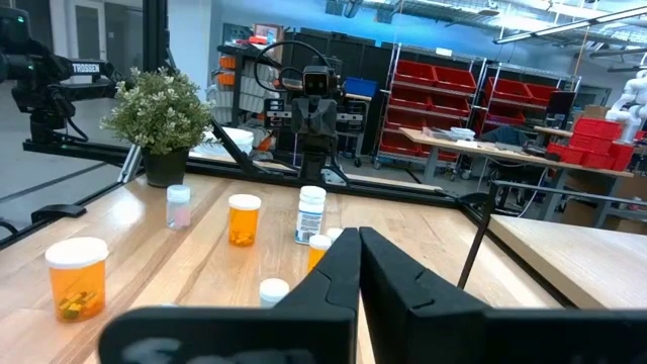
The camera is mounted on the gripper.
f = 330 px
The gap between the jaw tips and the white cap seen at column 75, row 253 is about 11.8 inches.
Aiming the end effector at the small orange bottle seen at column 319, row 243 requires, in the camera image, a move down.
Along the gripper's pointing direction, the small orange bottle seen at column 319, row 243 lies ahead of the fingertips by 9.7 inches.
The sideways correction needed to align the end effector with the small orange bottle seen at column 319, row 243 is 0.7 inches left.
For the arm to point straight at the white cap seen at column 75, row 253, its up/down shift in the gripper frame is 4.1 inches down.
